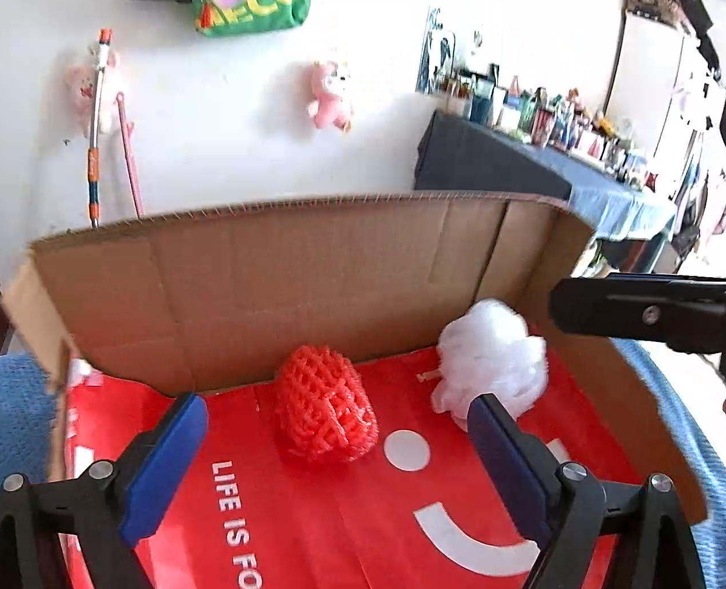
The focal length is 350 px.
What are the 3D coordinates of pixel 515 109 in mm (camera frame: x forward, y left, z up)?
(1181, -630, 744)

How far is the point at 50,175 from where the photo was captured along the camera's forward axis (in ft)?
2.481

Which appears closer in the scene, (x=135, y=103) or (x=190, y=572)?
(x=190, y=572)

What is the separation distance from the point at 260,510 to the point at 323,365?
96 mm

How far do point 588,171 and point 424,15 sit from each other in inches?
31.01

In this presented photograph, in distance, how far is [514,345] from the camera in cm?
20.5

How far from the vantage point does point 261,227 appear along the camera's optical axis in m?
0.161

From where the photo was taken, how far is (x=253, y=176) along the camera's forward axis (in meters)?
1.113

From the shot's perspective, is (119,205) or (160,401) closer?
(160,401)

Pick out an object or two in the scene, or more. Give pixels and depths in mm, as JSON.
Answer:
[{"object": "cardboard box", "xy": [282, 279], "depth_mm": 187}]

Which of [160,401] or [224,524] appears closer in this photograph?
[224,524]

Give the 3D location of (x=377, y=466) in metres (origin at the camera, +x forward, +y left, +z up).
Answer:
(0.203, -0.011, -0.108)

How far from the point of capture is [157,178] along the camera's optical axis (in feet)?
3.146

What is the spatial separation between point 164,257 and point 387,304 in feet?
0.466

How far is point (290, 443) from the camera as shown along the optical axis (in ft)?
0.602

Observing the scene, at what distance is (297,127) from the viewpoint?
1.061 meters

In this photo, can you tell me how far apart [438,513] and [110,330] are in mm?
223

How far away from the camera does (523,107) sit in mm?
1170
